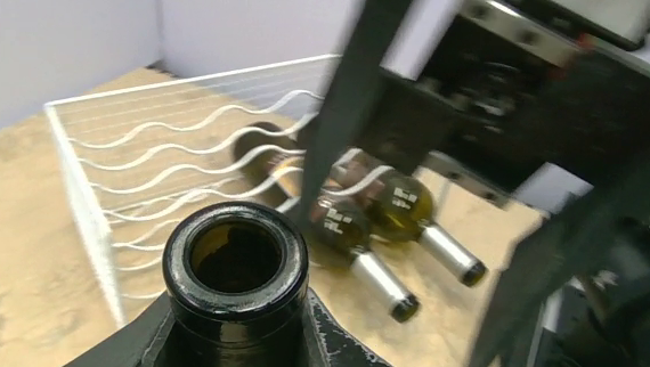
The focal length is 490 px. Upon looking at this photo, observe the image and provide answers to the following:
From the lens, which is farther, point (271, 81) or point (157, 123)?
point (271, 81)

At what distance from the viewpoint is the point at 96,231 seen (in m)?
0.368

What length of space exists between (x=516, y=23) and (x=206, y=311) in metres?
0.161

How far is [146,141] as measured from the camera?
68.7 centimetres

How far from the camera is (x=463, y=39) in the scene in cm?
20.7

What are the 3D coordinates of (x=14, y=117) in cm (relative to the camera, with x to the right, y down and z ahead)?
(-45.9, -9.8, 68.4)

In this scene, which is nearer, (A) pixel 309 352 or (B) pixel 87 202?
(A) pixel 309 352

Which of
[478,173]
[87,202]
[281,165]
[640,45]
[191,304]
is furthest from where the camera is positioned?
[281,165]

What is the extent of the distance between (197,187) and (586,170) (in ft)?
1.584

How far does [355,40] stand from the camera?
7.66 inches

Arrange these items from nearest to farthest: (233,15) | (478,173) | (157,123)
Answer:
(478,173)
(157,123)
(233,15)

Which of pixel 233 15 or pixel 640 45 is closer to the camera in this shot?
pixel 640 45

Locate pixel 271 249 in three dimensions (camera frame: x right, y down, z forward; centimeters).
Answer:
(-1.2, 1.4, 10.5)

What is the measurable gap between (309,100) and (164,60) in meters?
0.321

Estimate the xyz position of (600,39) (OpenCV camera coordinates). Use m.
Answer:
(0.098, -0.051, 0.190)

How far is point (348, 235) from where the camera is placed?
487 mm

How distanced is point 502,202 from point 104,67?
0.756 m

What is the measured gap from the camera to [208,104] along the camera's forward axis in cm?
79.8

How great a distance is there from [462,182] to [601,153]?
63 millimetres

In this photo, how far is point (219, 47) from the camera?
860mm

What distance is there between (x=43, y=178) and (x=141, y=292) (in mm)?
243

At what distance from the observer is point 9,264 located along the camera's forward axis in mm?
470

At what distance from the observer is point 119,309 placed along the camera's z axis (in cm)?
40.6
